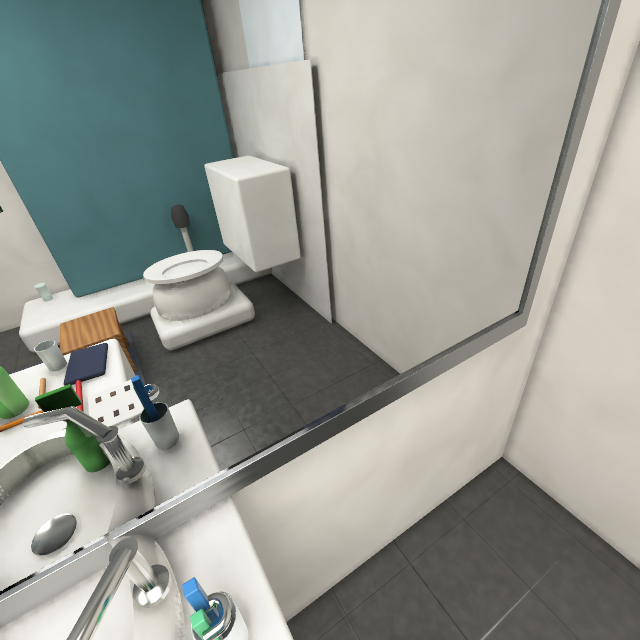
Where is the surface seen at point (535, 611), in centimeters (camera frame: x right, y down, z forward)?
(74.6, 101.0, 125.1)

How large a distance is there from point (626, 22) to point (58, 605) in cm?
156.7

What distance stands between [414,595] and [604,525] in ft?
2.562

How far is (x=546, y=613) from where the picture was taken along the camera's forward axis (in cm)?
124.4

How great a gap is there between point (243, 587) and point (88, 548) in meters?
0.261

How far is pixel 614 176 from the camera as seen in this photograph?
970 millimetres

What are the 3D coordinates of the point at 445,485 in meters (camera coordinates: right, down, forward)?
(0.524, 0.691, 1.508)

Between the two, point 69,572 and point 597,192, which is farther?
point 597,192

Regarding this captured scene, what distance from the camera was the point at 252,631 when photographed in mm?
540

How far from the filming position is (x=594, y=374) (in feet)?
3.968

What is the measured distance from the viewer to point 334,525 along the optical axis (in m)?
1.139

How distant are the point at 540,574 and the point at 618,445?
1.850 ft

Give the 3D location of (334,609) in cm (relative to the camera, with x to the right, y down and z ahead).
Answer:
(5.2, 104.5, 130.4)

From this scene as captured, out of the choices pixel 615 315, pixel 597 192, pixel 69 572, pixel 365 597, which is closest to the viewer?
pixel 69 572

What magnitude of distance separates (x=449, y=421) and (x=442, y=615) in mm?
686

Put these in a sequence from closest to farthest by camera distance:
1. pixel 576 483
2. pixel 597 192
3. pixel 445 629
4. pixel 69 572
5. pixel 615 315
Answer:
pixel 69 572, pixel 597 192, pixel 615 315, pixel 445 629, pixel 576 483

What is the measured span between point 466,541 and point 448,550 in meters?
0.085

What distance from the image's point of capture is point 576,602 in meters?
1.262

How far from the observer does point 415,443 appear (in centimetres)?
117.8

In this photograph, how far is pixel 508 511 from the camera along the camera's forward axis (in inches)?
60.26

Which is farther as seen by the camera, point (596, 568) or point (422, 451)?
point (596, 568)

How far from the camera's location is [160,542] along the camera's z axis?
2.154 ft
